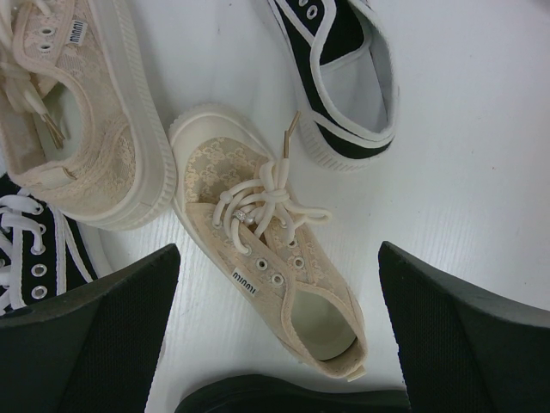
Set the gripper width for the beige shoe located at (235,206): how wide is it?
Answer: About 0.087 meters
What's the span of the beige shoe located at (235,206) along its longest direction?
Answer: About 0.223 meters
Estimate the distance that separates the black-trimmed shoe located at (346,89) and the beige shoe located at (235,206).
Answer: About 0.144 meters
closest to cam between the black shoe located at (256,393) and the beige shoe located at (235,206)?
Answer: The beige shoe
